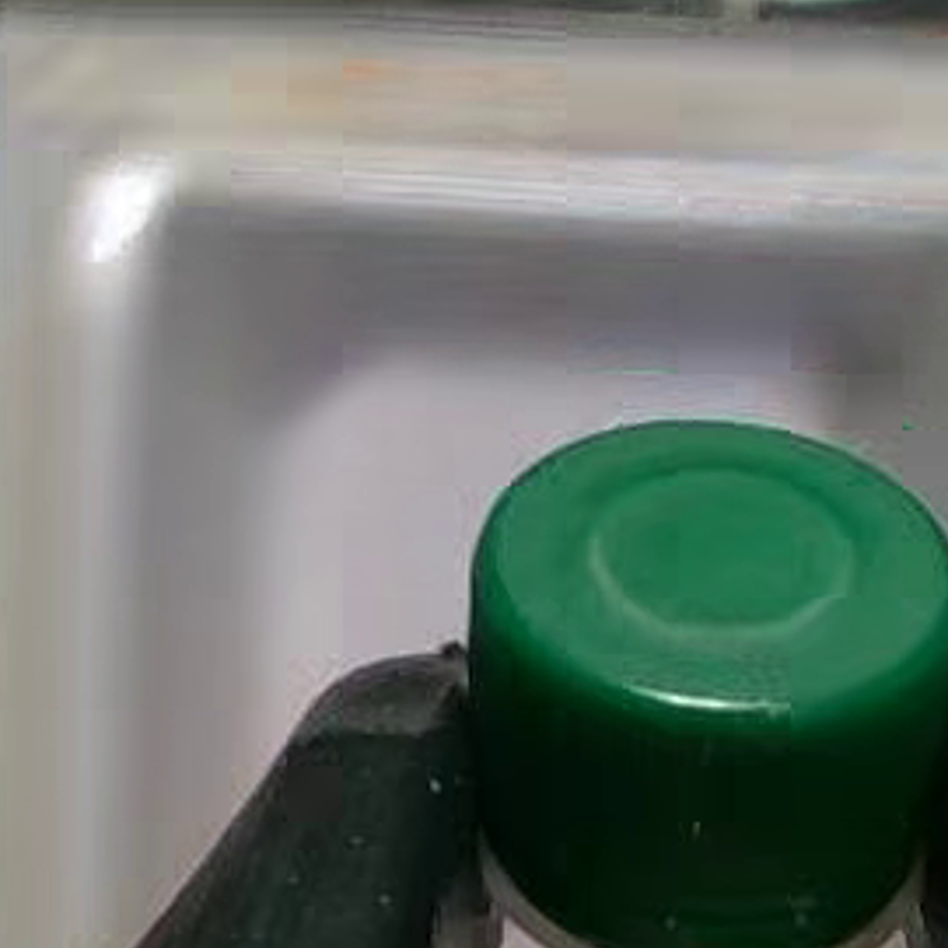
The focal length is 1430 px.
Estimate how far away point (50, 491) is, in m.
0.262
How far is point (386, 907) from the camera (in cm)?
6.8
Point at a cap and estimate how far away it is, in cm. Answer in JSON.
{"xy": [715, 687], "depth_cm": 7.7}
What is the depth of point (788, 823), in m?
0.080
